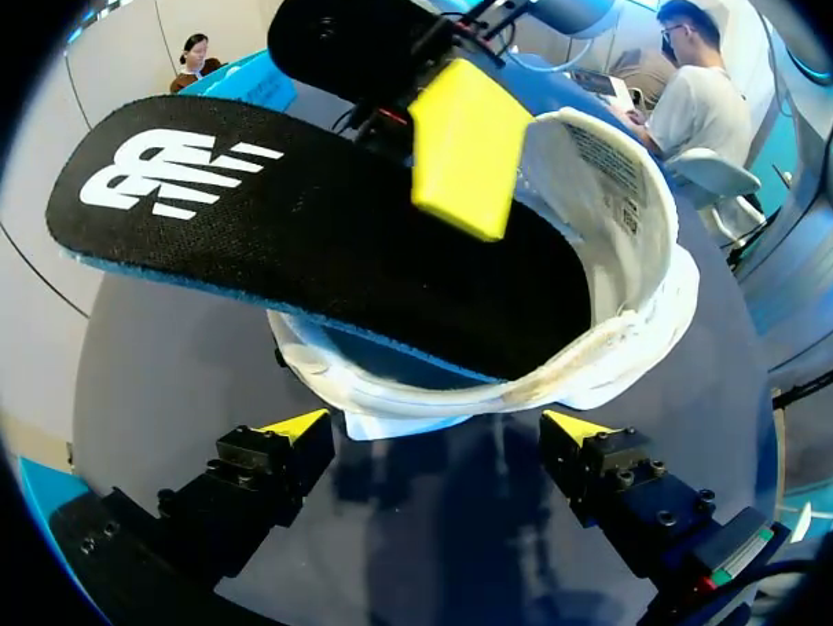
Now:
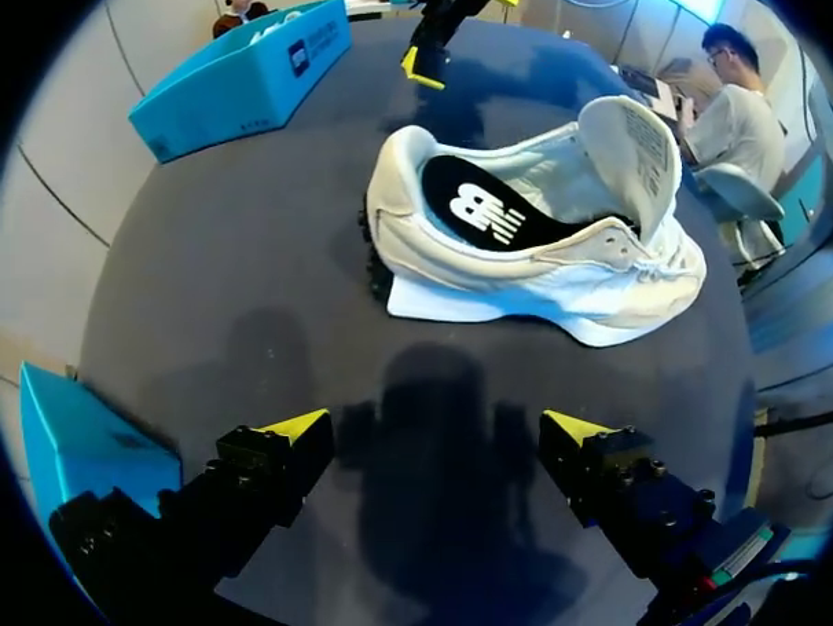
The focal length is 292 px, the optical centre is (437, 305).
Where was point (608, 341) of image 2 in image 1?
[608, 395]
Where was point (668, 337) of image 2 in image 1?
[673, 365]
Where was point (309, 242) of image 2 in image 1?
[264, 334]
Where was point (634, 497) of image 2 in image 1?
on the gripper
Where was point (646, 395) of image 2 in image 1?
[658, 436]
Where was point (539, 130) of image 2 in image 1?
hidden
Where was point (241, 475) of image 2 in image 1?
on the gripper
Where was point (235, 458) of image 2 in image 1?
on the gripper
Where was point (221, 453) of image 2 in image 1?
on the gripper
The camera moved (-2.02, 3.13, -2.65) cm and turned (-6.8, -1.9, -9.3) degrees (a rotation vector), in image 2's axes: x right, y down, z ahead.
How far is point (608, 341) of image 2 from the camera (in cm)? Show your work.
In image 1: (608, 395)
Lens distortion: too large to triangulate
Estimated depth ≈ 19.8 cm
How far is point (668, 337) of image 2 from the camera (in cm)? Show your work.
In image 1: (673, 365)
Lens distortion: too large to triangulate
Estimated depth ≈ 21.1 cm
